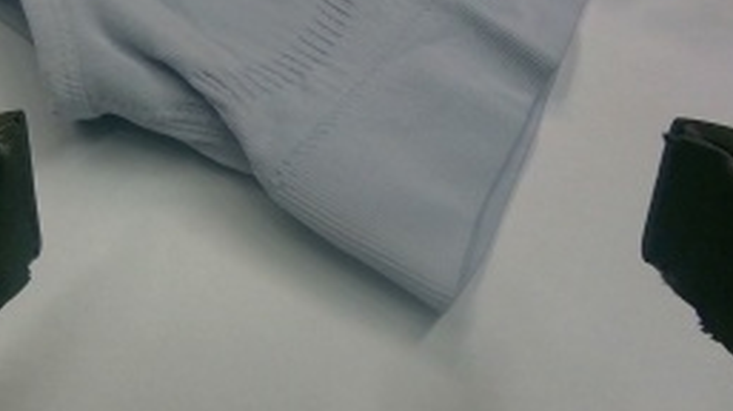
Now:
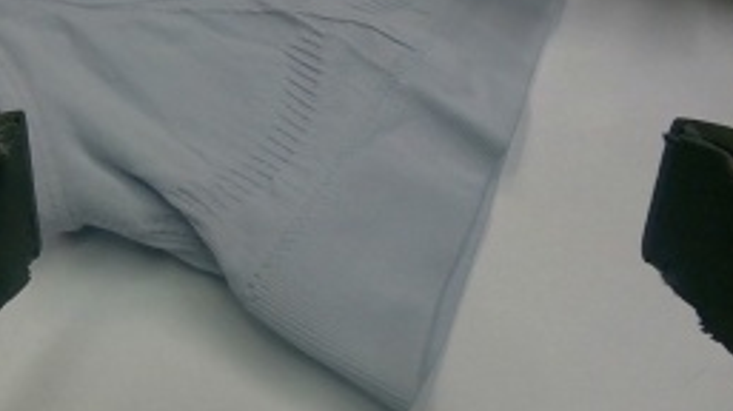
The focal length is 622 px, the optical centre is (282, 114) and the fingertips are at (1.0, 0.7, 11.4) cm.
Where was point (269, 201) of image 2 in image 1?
[300, 95]
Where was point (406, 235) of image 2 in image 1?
[447, 142]
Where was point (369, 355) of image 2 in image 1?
[406, 249]
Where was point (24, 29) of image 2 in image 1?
out of view
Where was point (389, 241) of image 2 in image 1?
[429, 145]
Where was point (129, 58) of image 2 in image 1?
out of view
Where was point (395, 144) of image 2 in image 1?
[435, 55]
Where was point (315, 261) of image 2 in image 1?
[349, 153]
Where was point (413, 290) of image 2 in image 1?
[455, 194]
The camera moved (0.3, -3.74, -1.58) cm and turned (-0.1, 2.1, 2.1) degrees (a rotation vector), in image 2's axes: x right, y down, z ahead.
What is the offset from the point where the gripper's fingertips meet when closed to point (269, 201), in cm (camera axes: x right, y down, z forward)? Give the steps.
Match in image 1: (300, 95)
Lens distortion: small
Corrected for the turn = (300, 95) rotated by (0.1, -2.1, -2.1) degrees = (276, 94)
Shift in y = 94 − 201 = -107 px
Pixels from centre = 94 − 114 = -20 px
Depth = (focal length × move down − pixels from centre × move ahead) ÷ shift = (622 × (-3.74) − (-20) × (-1.58)) ÷ (-107) = (-2326.28 − 31.6) ÷ (-107) = -2357.88 ÷ (-107) = 22.0 cm
Right of the camera = (x − centre x) × depth ÷ focal length = (269 − 282) × 22.0 ÷ 622 = -0.5 cm
Down from the camera = (y − centre y) × depth ÷ focal length = (201 − 114) × 22.0 ÷ 622 = 3.1 cm
Offset = (right, down, depth) − fingertips = (-0.5, 3.1, 22.0) − (1.0, 0.7, 11.4) = (-1.5, 2.4, 10.6) cm
Between the fingers? no
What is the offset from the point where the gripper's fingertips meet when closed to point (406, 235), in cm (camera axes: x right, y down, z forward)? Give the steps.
Match in image 1: (447, 142)
Lens distortion: small
Corrected for the turn = (447, 142) rotated by (0.1, -2.1, -2.1) degrees = (424, 135)
Shift in y = 135 − 235 = -100 px
Pixels from centre = 135 − 114 = 21 px
Depth = (focal length × move down − pixels from centre × move ahead) ÷ shift = (622 × (-3.74) − 21 × (-1.58)) ÷ (-100) = (-2326.28 − (-33.18)) ÷ (-100) = -2293.1 ÷ (-100) = 22.9 cm
Right of the camera = (x − centre x) × depth ÷ focal length = (406 − 282) × 22.9 ÷ 622 = 4.6 cm
Down from the camera = (y − centre y) × depth ÷ focal length = (235 − 114) × 22.9 ÷ 622 = 4.5 cm
Offset = (right, down, depth) − fingertips = (4.6, 4.5, 22.9) − (1.0, 0.7, 11.4) = (3.6, 3.8, 11.5) cm
Between the fingers? no
